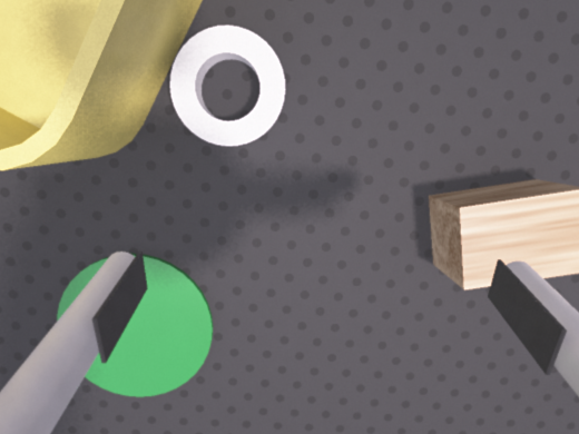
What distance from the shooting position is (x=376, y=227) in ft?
0.79

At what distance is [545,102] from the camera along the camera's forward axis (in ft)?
0.76

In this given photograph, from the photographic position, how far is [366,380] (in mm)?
259

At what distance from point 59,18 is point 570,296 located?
322mm

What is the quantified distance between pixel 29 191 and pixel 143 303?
0.09 metres

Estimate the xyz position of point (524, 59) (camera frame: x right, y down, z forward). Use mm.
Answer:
(124, -83, 225)

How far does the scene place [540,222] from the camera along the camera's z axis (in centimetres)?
20.1

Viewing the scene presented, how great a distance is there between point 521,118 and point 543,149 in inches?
0.87

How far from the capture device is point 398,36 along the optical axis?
22.1 centimetres

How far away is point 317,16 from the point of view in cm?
21.7

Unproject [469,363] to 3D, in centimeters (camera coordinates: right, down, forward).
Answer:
(11.2, 9.1, 25.9)

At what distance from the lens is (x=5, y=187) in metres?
0.23

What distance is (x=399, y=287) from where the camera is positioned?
24.8 centimetres

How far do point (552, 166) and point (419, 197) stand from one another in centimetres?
7.6
